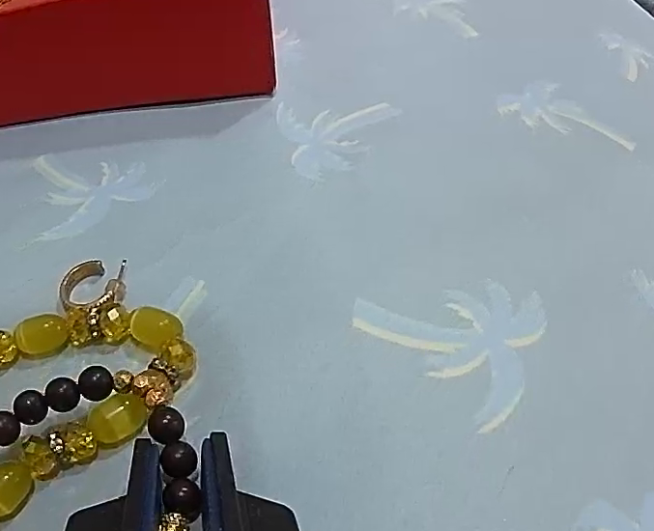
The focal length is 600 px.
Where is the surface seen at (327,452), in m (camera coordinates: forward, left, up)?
(0.127, -0.001, -0.040)

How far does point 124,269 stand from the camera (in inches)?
6.34

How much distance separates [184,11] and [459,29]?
136 millimetres

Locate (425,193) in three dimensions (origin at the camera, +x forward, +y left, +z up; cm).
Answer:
(18.3, -3.1, 2.2)

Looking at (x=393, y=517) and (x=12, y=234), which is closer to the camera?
(x=393, y=517)

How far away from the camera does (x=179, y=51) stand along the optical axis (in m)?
0.20

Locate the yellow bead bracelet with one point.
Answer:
(42,330)

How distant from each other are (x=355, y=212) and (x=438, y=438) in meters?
0.07

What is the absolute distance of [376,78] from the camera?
229 millimetres

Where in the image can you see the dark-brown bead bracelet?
(42,407)

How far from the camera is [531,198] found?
0.601 ft

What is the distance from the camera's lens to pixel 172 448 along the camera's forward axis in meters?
0.12

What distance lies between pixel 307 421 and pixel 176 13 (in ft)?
0.46

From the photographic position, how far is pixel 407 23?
265mm

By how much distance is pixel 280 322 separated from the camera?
5.90 inches

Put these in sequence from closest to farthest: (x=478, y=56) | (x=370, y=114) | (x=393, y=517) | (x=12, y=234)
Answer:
1. (x=393, y=517)
2. (x=12, y=234)
3. (x=370, y=114)
4. (x=478, y=56)

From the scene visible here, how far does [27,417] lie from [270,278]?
0.237ft

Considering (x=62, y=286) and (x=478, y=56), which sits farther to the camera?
(x=478, y=56)

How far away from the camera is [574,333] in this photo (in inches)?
5.86
